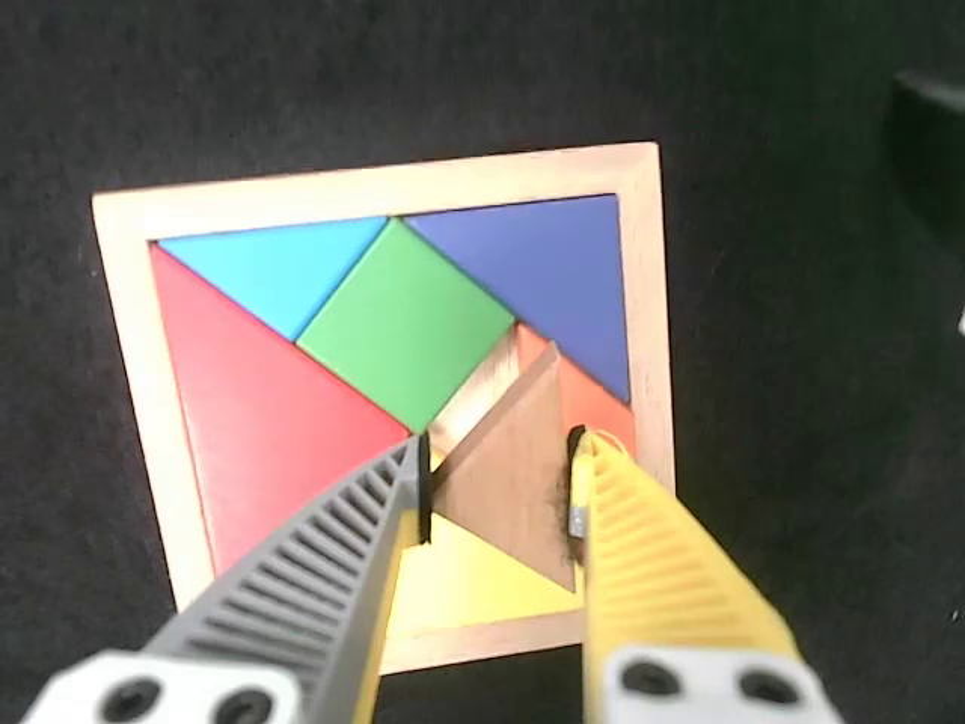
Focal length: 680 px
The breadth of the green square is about 3.6 centimeters.
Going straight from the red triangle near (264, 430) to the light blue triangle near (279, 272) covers 3.6 centimeters.
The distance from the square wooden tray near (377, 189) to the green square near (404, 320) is 3.0 centimeters.
